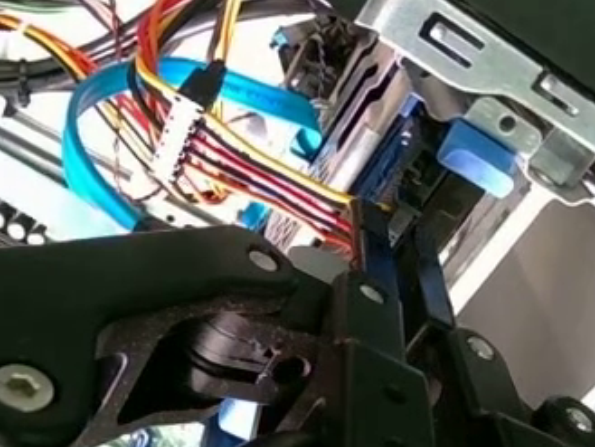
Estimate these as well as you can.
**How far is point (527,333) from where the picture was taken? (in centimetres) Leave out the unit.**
25.1

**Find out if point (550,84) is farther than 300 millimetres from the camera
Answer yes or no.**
No

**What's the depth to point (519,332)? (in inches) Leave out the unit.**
10.1

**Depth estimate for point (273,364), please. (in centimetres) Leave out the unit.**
11.5

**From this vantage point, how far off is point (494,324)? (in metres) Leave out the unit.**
0.280

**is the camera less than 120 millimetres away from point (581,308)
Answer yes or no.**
No

